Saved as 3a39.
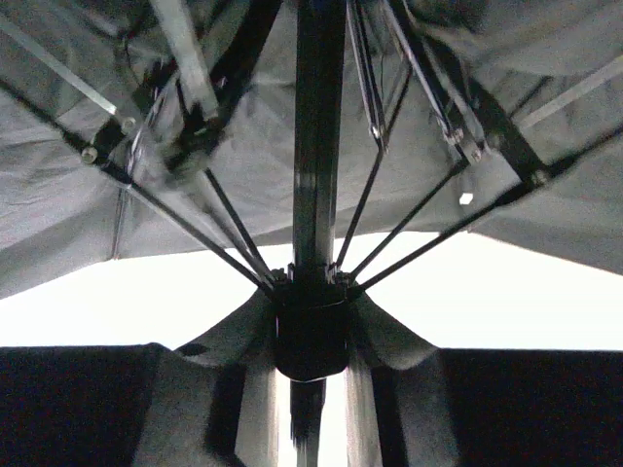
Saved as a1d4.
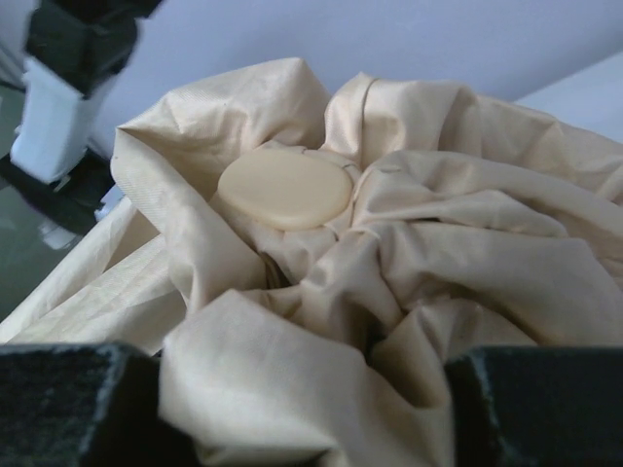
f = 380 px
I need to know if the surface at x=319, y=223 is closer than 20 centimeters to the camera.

Yes.

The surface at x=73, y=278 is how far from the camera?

11.7 centimeters.

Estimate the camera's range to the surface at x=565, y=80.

68.8 centimeters.

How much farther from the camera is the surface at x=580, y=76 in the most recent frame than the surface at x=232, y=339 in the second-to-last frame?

59.8 centimeters.

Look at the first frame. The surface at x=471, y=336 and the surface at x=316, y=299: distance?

39.4 centimeters.

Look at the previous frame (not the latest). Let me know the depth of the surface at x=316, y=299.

11.1 centimeters.

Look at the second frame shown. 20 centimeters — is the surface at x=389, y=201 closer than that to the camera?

Yes.

